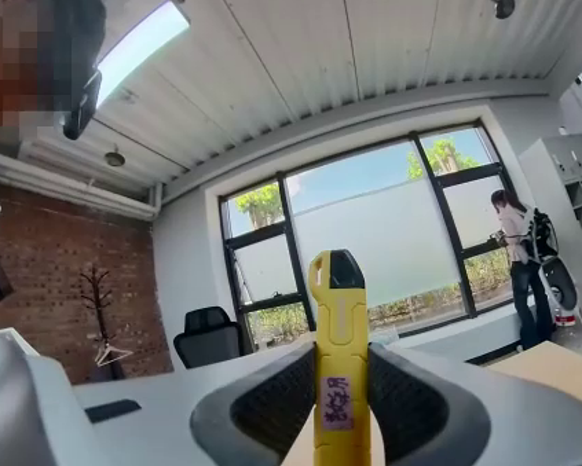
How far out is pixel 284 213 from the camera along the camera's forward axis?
8.568ft

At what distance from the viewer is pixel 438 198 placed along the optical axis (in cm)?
194.3

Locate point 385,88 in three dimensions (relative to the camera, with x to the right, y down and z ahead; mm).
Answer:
(958, -1625, 1900)

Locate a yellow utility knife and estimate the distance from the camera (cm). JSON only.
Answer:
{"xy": [339, 395], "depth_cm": 8.6}

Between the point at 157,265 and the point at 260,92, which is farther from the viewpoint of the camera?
the point at 157,265

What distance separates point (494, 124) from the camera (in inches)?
62.69

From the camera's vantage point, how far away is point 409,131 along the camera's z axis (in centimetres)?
215.5

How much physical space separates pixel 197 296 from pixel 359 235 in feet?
7.025

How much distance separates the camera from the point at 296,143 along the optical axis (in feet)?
7.925

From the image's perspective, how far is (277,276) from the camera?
257.3 centimetres

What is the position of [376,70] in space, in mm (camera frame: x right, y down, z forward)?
(753, -1636, 1678)

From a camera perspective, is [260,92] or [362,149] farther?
[362,149]

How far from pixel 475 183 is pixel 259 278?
291.2cm

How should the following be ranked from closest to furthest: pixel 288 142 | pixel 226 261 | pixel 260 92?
pixel 260 92 < pixel 288 142 < pixel 226 261

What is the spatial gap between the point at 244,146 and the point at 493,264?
3278 mm

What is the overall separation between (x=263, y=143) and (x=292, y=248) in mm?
1296

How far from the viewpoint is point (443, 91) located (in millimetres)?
1738

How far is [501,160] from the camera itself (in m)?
1.654
